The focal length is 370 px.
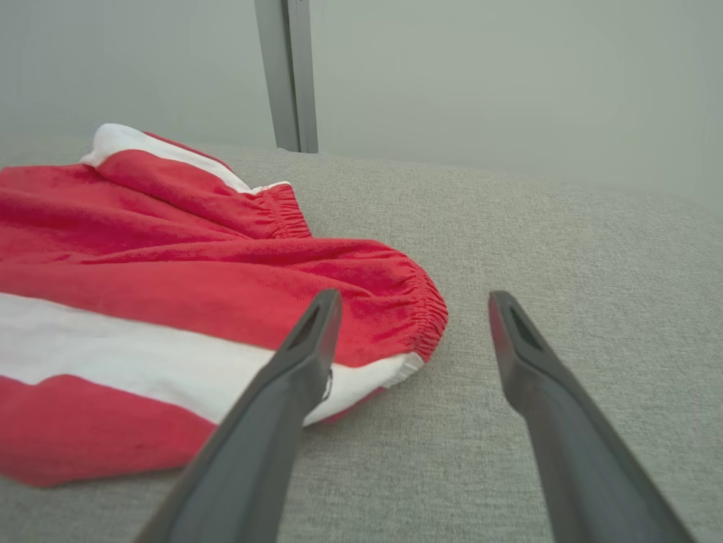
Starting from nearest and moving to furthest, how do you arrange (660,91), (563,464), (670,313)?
(563,464), (670,313), (660,91)

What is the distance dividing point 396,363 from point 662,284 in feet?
0.69

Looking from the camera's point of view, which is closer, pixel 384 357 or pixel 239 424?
pixel 239 424

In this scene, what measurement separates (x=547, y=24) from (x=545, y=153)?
0.648ft

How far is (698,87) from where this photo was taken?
0.51 metres

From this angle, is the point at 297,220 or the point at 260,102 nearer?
the point at 297,220

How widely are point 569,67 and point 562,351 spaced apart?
537 millimetres

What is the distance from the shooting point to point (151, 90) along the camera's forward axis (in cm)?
63.9

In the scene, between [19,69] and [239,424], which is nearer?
[239,424]

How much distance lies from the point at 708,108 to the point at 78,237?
0.82 meters

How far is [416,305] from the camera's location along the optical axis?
0.15 m

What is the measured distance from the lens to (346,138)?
2.125 feet

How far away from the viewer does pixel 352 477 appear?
140mm

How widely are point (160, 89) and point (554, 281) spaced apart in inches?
26.95

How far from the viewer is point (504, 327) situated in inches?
3.48

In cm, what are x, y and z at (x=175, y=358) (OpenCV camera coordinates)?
(-6.7, 3.1, 14.1)

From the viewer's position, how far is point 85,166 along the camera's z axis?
25.2 cm

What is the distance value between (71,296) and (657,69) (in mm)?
740

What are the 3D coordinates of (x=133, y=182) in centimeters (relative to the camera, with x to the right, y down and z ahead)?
(-12.9, -5.1, 22.4)

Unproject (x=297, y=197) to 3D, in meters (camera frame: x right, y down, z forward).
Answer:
(-0.048, -0.056, 0.289)

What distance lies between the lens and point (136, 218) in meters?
0.19

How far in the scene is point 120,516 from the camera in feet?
0.43

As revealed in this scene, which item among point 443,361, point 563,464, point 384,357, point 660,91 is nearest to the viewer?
point 563,464
